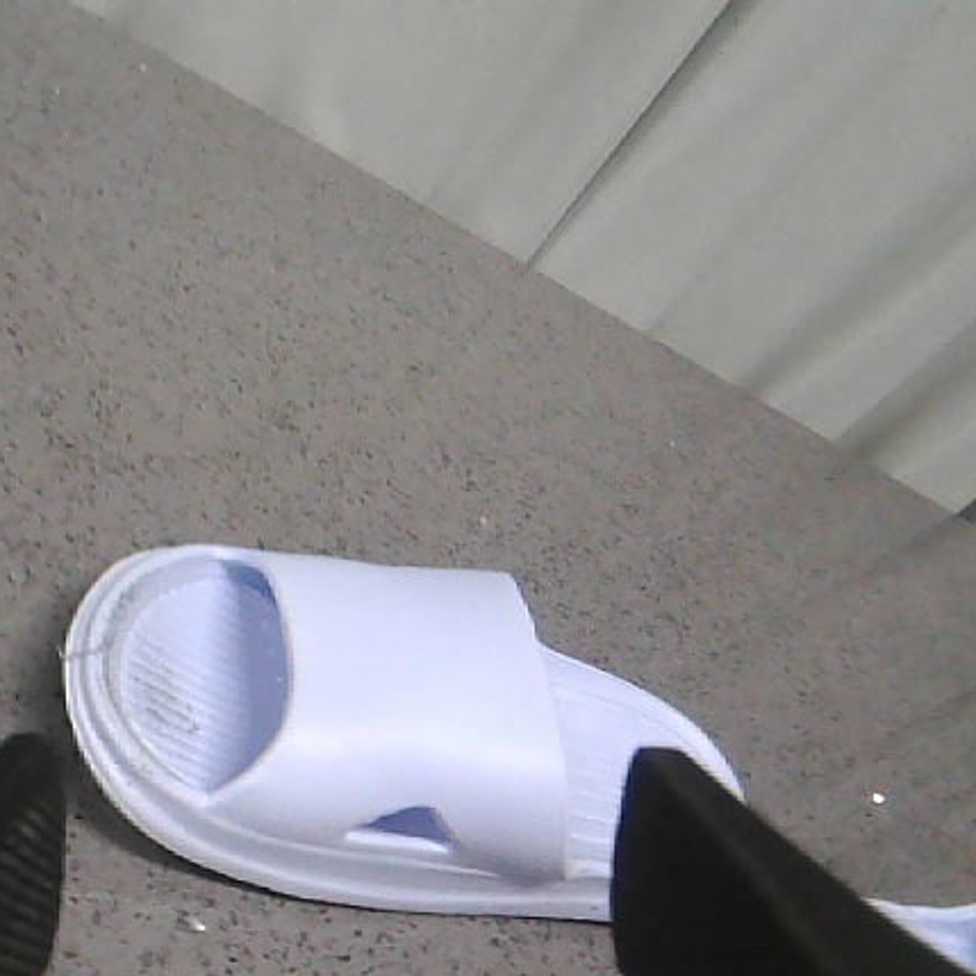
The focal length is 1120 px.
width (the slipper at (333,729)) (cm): 9
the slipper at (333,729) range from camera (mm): 270
